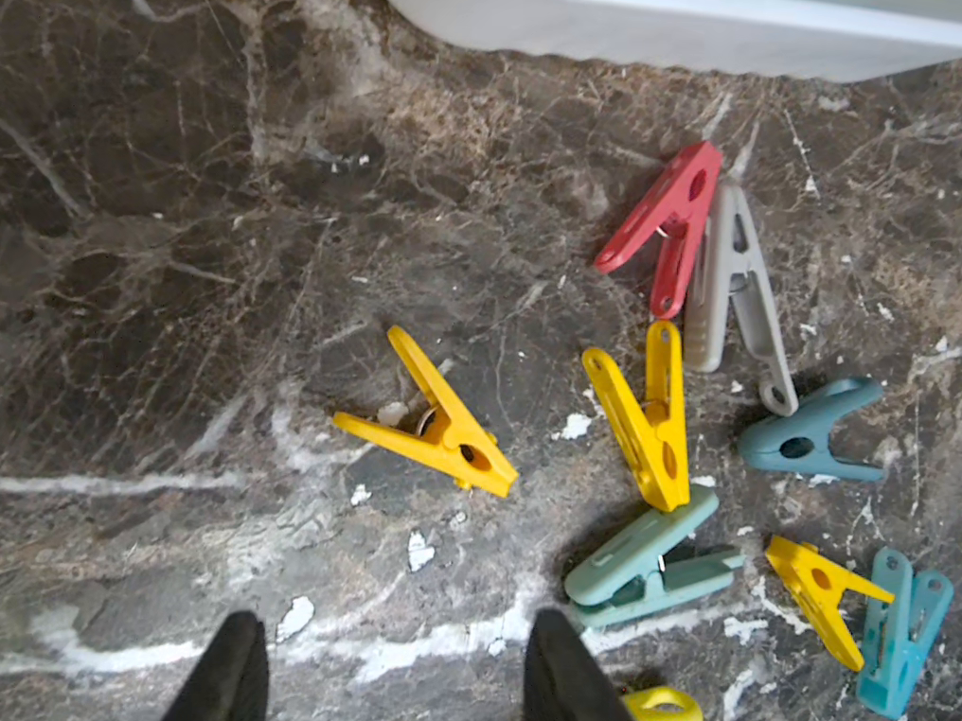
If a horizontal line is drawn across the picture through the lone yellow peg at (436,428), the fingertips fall below it.
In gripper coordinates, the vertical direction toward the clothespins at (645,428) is down.
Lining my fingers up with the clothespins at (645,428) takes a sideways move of 7.9 cm right.
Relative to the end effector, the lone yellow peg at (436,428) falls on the right.
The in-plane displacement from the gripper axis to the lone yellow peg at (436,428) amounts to 1.2 cm right and 2.8 cm down.
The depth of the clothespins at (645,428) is 20.0 cm.
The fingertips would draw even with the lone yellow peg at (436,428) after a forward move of 8.5 cm.
